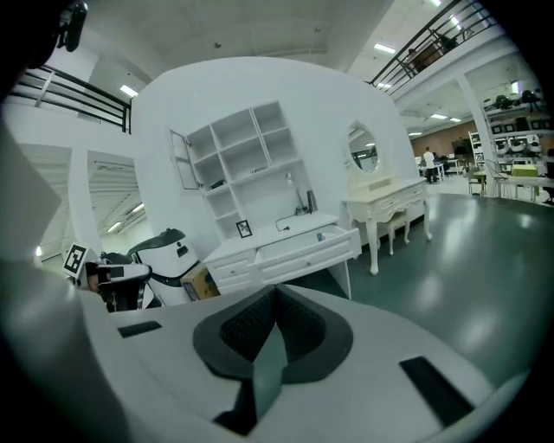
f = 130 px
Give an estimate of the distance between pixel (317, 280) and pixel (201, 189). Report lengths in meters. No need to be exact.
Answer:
That's roughly 1.5 m.
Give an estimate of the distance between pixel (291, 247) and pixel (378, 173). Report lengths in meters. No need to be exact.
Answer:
That's roughly 1.4 m.
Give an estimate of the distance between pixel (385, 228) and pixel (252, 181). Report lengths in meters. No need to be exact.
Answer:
That's roughly 1.8 m.
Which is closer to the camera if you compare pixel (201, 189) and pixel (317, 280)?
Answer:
Pixel (201, 189) is the nearer one.
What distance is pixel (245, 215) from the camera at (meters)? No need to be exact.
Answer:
Looks like 1.4 m.
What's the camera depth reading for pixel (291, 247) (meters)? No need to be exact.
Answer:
The depth is 0.8 m.
